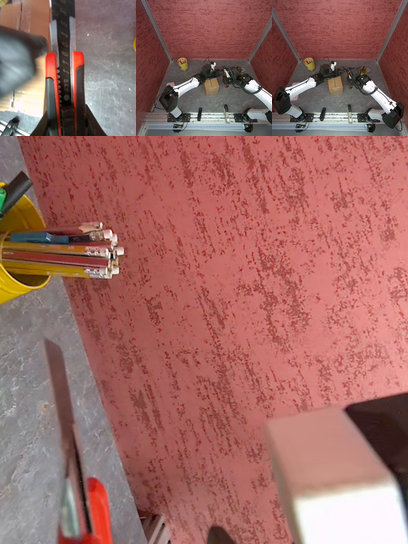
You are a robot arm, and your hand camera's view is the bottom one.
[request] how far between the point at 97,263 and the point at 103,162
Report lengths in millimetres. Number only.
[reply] 350
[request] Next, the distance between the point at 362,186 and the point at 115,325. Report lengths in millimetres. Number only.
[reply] 378
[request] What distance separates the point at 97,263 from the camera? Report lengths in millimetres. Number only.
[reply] 323
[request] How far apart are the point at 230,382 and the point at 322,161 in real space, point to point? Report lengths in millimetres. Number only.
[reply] 300
